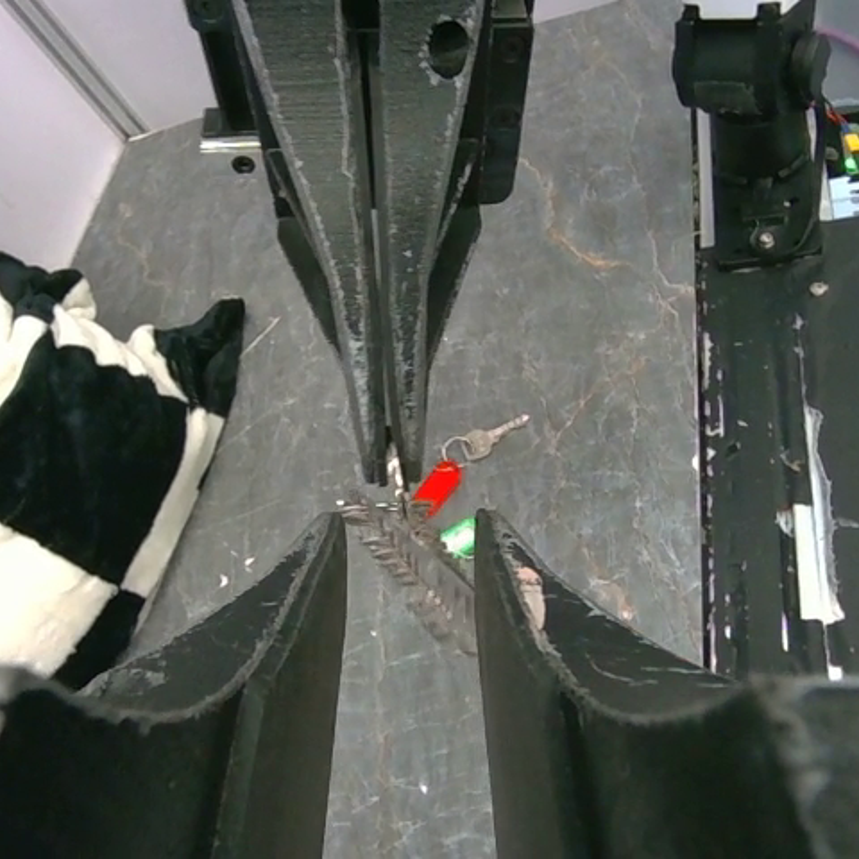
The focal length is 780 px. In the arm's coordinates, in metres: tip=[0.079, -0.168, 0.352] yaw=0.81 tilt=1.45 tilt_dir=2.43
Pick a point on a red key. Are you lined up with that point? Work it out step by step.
Red key: at (439, 484)
Going straight down, the gripper lands at: (669, 771)
Offset right in the image ≈ -0.125 m
Offset up in the image ≈ 0.201 m
Image right, in the arm's axes = (cos(yaw), sin(yaw)) = (cos(0.81), sin(0.81)) = (0.689, 0.724)
Image up, in the arm's axes = (-sin(yaw), cos(yaw)) = (-0.724, 0.689)
Move = offset right × image right + offset up × image up = -0.125 × (0.689, 0.724) + 0.201 × (-0.724, 0.689) = (-0.232, 0.048) m
New position = tip + move = (0.079, -0.168) + (-0.232, 0.048) = (-0.153, -0.120) m
Distance to move = √((-0.232)² + 0.048²) = 0.237 m
Lined up (within 0.02 m)? 0.237 ≥ 0.02, so no
